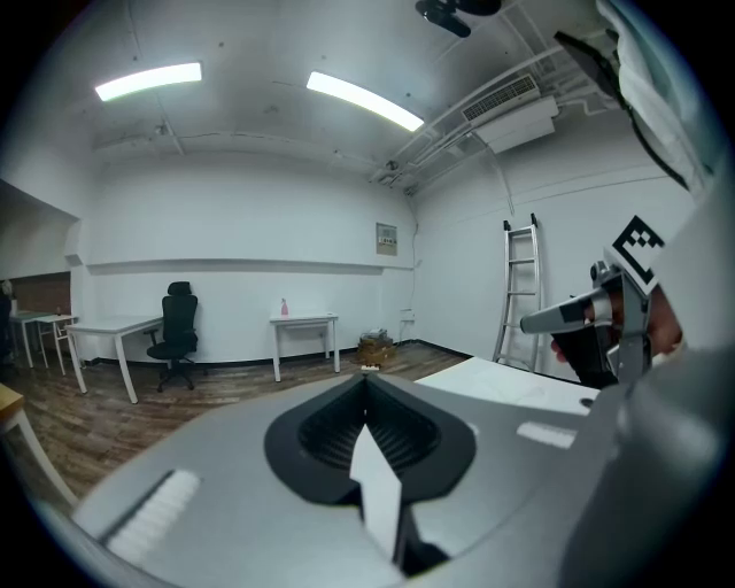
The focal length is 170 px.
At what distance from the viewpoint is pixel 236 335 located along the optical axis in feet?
5.923

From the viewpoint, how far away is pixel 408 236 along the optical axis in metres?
2.867

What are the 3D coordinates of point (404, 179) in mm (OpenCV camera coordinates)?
(697, -1881, 2506)

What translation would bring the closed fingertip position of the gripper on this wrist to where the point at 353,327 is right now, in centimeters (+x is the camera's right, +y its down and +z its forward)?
(-14.6, 45.3, 241.0)

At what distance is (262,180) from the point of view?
1783 mm

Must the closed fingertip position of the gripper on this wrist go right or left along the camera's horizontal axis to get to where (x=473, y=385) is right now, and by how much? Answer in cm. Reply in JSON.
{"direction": "right", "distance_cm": 33.6}

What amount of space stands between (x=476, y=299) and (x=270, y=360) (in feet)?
9.072

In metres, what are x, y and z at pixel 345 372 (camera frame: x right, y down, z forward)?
(-0.204, 0.928, 1.919)

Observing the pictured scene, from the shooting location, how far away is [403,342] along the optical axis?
2896mm

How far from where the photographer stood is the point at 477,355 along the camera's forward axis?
6.493 feet

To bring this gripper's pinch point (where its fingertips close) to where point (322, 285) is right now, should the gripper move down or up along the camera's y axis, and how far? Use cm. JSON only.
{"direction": "up", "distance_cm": 16.6}

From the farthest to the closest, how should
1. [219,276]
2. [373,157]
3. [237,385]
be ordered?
[373,157], [219,276], [237,385]

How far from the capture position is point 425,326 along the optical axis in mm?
2769

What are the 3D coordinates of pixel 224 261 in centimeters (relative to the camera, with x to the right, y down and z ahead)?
(-163.2, -38.5, 171.5)

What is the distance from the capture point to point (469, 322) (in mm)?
2092

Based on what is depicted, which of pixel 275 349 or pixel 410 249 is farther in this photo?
pixel 410 249

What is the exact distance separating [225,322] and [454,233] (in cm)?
322.8

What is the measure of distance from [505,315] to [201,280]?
3.398 metres

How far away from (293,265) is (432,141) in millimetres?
2415

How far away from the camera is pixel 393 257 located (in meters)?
2.734

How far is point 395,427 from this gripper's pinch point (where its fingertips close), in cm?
3.9

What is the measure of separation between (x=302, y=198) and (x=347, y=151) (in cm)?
87.2

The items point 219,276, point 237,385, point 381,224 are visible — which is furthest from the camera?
point 381,224

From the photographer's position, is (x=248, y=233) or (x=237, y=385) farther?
(x=248, y=233)

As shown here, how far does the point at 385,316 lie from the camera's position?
2.750 metres

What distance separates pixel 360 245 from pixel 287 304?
1.299m
